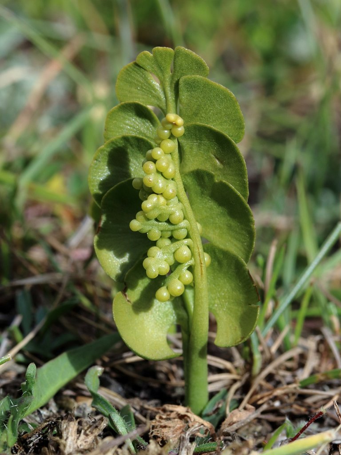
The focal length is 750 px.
Do you know how wide the thick green stalk near (200,299) is? Reply in plain English.
I'd estimate 0.4 centimeters.
Estimate the fertile spore spike near (165,213)'s real width, not how big it looks in the image. Reply in plain English.
Maybe 1.2 centimeters.
Now find how far the green leaf near (231,297) is from the thick green stalk near (200,299). Reply in plain English.
Approximately 0.7 centimeters.
What is the Euclidean distance between the moonwort fern near (176,213) and the fertile spore spike near (165,213)? Reply in plain English.
Looks like 0.2 centimeters.
Sanity check: how long is the moonwort fern near (176,213) really? Reply in plain English.
close to 6.8 centimeters
What would you say the width of the moonwort fern near (176,213) is? Reply in plain English.
I'd say 2.7 centimeters.
Could you tell me the width of the green leaf near (231,297)? Reply in plain English.
Maybe 0.9 centimeters.
Which spans more at its longest, the thick green stalk near (200,299) or the green leaf near (231,297)? Reply in plain English.
The thick green stalk wins.
